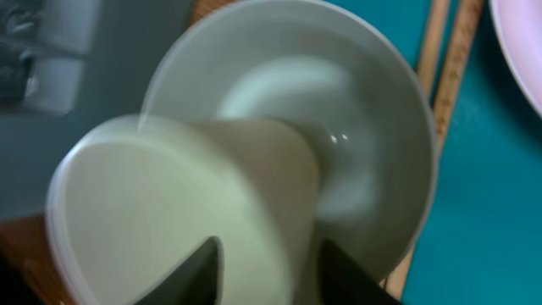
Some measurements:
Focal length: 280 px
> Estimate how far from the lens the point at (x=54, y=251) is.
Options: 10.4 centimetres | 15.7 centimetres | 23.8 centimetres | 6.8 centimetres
23.8 centimetres
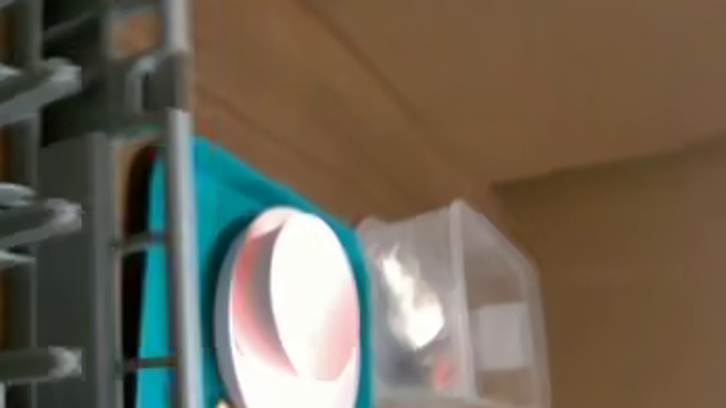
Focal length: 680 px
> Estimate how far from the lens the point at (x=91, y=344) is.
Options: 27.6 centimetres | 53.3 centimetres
27.6 centimetres
